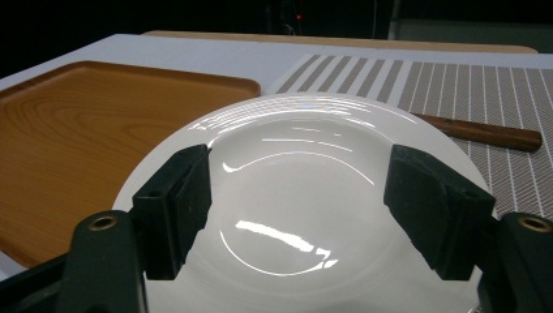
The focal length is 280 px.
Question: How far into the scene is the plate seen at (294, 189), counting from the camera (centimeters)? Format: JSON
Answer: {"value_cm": 20.3}

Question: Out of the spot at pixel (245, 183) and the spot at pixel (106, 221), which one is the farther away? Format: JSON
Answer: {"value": "spot at pixel (245, 183)"}

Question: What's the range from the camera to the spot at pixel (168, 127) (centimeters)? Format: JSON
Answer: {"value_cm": 29.5}

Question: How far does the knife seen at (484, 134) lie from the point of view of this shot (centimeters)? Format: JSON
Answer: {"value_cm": 22.2}

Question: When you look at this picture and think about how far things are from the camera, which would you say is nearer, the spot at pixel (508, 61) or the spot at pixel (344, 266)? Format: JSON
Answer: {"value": "spot at pixel (344, 266)"}

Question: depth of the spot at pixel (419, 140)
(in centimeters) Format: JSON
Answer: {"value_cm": 19.3}

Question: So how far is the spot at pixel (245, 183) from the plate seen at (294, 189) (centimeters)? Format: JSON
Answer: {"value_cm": 3.7}

